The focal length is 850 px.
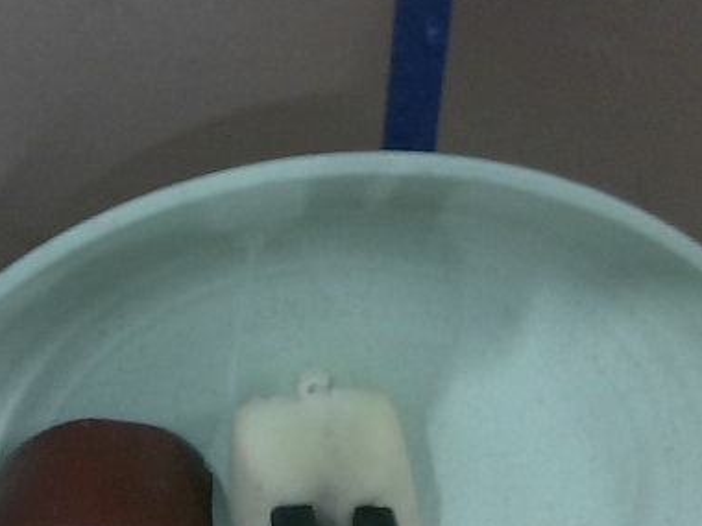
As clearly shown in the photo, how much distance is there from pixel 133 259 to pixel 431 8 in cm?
6.7

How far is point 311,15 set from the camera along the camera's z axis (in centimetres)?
14.5

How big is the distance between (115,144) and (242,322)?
42 mm

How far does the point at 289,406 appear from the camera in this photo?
17.0 centimetres

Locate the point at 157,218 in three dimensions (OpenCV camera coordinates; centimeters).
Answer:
(-3.1, -0.7, 13.4)

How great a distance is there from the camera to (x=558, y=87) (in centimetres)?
15.7

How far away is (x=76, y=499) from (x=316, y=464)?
0.150 ft

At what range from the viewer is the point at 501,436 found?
0.613 ft

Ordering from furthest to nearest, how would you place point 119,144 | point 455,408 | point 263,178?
point 455,408, point 119,144, point 263,178

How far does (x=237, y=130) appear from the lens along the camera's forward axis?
152mm

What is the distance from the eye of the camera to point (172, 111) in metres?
0.15

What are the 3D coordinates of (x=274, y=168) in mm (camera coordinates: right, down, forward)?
(-12, -14, 130)

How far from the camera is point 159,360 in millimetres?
167

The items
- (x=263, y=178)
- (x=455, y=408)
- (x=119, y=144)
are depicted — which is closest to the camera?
(x=263, y=178)

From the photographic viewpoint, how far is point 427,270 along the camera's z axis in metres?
0.17

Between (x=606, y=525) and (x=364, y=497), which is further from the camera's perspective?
(x=606, y=525)

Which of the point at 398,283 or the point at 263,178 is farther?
the point at 398,283

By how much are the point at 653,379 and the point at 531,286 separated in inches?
1.38

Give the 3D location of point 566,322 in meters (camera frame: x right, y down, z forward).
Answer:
(0.042, 0.012, 0.174)

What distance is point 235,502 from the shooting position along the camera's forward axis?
0.559 feet

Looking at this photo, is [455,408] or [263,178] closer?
[263,178]

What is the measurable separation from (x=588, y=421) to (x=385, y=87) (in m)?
0.09

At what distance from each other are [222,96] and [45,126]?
0.03 metres
